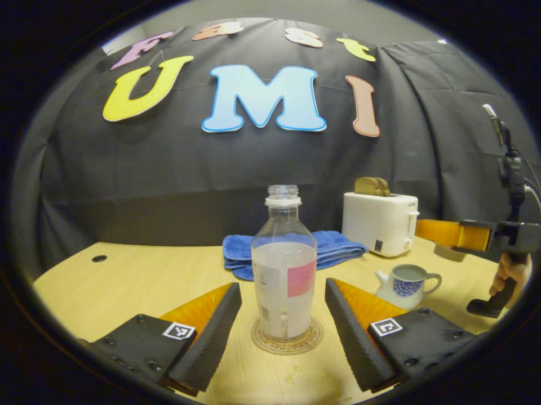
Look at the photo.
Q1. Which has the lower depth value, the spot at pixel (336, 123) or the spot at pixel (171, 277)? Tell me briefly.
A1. The spot at pixel (171, 277), it seems.

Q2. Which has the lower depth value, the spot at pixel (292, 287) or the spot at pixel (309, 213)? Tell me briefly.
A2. The spot at pixel (292, 287), it seems.

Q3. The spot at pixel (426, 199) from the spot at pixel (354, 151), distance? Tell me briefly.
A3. ~36.8 centimeters

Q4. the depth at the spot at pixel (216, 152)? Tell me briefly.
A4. I'd say 44.0 centimeters.

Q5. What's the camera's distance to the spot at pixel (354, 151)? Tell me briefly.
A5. Estimated at 49.2 centimeters.

